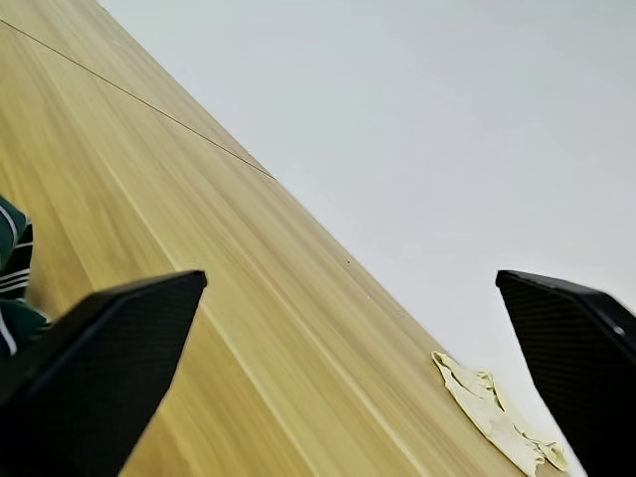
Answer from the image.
A straight line from the crumpled pale-yellow cloth seen at (492,411) to point (327,102) would be 0.697m long.
Going straight from point (234,243) to point (225,78) covers 0.578m.
Along the camera's viewing axis, the crumpled pale-yellow cloth seen at (492,411) is 0.520m out.
When point (376,208) and point (106,428) are compared by distance to the camera, the closer is point (106,428).
The front-to-back separation from point (234,243) back to point (211,99) is 0.392m.
The estimated depth of point (327,102) from the camera is 0.687m.
Point (514,290) sits 0.087m from the camera.
